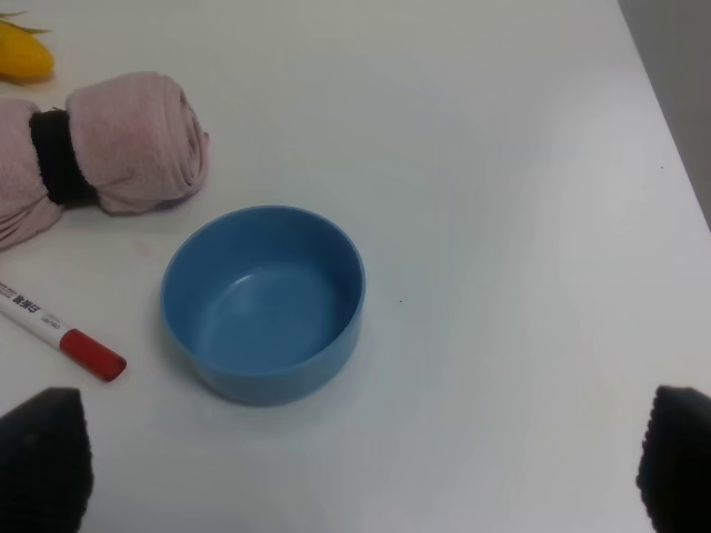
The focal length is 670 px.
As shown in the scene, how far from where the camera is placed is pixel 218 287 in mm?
420

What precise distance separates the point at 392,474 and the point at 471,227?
0.185 meters

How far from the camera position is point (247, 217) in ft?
1.328

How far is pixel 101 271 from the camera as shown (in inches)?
17.54

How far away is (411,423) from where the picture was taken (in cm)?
38.1

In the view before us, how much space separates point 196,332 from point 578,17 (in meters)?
0.446

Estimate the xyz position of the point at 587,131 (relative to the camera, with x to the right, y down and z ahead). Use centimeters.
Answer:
(18.1, -10.8, 52.2)

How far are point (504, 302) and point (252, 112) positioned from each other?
10.02 inches

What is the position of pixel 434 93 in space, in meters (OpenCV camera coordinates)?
(0.067, -0.145, 0.549)

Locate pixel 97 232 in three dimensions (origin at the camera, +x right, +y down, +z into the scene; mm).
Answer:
(-177, -26, 465)

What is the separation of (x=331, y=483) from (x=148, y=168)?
0.225 meters

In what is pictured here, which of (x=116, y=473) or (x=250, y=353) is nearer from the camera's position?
(x=116, y=473)

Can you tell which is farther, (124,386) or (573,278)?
(573,278)

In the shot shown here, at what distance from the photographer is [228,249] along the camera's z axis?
1.361 feet

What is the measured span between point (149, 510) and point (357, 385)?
0.130 meters

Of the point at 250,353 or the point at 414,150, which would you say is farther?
the point at 414,150

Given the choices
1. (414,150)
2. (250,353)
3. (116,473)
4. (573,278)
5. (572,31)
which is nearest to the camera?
(116,473)

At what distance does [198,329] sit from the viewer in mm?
404

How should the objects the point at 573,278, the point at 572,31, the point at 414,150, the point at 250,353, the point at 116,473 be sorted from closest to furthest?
the point at 116,473, the point at 250,353, the point at 573,278, the point at 414,150, the point at 572,31

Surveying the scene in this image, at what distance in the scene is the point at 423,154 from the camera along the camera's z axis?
508 mm

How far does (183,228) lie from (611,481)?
0.311m

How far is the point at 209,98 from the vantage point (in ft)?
1.796

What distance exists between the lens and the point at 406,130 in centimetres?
52.4
